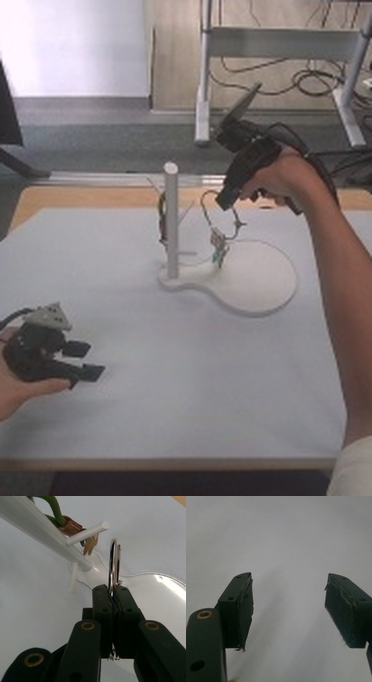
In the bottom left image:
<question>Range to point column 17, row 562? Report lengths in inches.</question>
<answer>13.2 in</answer>
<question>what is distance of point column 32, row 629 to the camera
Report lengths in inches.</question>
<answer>12.7 in</answer>
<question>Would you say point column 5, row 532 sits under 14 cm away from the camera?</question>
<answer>no</answer>
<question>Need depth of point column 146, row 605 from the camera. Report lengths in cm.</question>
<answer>27.3 cm</answer>
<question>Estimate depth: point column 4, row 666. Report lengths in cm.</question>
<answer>33.3 cm</answer>
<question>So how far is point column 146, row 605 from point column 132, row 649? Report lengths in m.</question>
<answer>0.202 m</answer>
